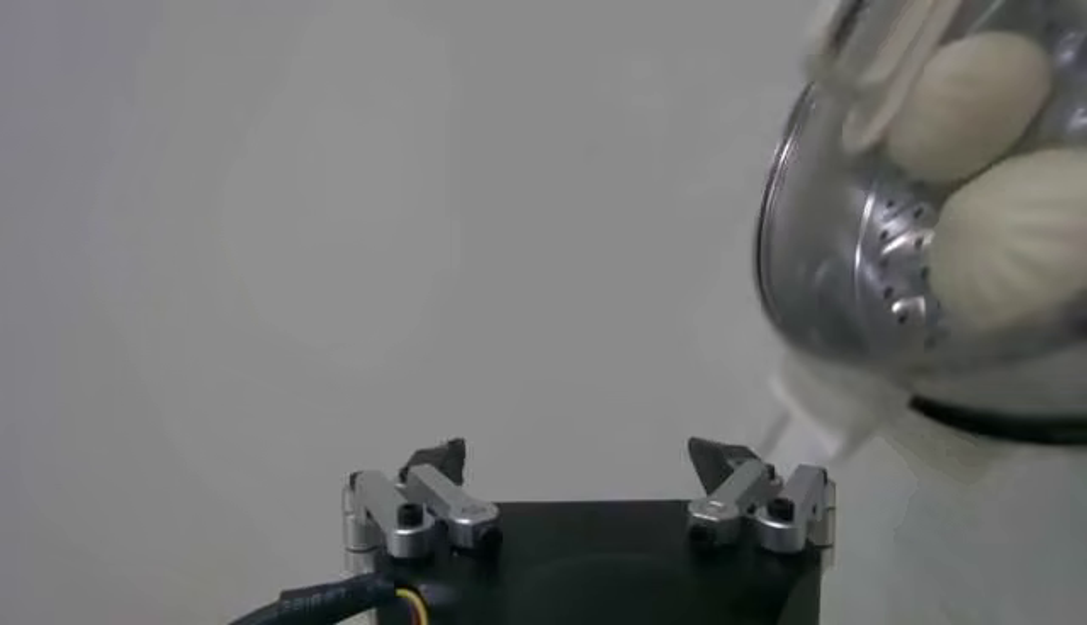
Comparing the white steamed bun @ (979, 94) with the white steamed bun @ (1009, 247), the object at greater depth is the white steamed bun @ (979, 94).
